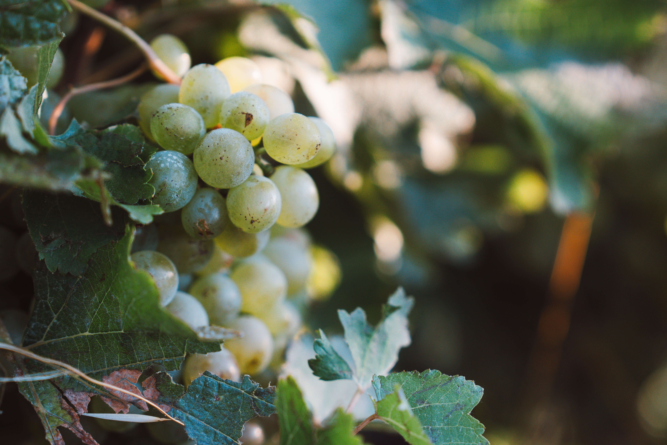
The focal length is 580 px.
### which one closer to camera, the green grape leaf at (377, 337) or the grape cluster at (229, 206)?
The grape cluster.

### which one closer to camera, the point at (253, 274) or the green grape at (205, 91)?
The green grape at (205, 91).

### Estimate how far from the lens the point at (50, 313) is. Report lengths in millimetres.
126 mm.

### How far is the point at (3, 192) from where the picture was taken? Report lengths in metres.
0.141 m.

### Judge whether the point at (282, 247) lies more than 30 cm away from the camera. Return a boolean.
False

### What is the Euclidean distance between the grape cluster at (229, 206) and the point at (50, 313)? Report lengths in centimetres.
4.5 cm.

